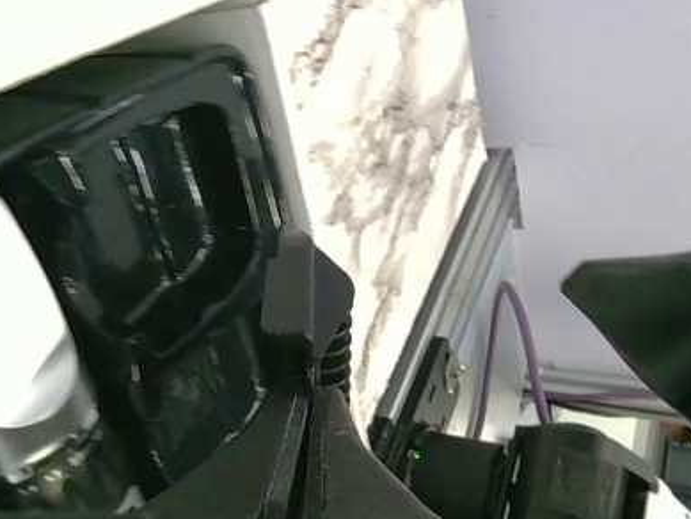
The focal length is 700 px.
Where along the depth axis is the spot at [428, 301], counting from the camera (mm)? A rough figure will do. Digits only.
501
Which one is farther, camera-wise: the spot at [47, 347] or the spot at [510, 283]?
spot at [510, 283]
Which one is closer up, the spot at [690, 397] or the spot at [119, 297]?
spot at [119, 297]
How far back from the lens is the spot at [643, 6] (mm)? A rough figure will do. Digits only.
502
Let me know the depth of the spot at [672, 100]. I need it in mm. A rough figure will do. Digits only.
543
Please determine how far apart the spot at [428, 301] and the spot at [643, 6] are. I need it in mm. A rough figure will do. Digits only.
255
